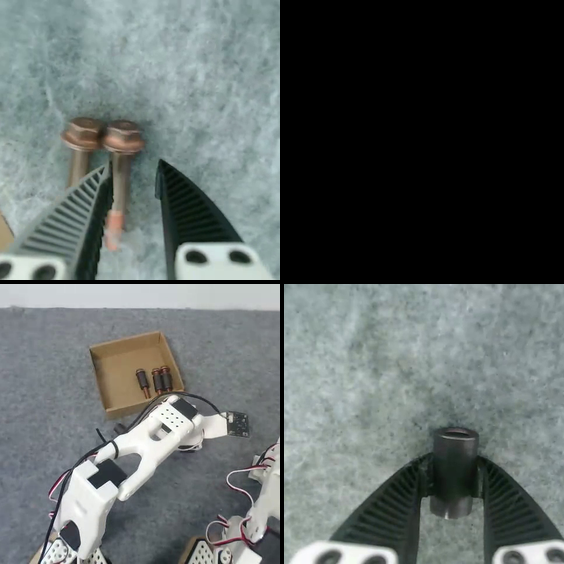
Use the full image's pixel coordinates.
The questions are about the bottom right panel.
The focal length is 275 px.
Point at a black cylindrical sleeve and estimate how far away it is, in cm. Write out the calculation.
Pixel: (454, 448)
Edge pixels: (452, 518), (457, 427)
Span in the image = √((457 - 452)² + (518 - 427)²) = 91 px
Physical span ≈ 3.7 cm
Depth = focal length × physical span / span in the image = 275 × 3.7 / 91 = 11.2 cm
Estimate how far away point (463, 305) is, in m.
0.108
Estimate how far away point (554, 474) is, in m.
0.122
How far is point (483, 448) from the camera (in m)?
0.119
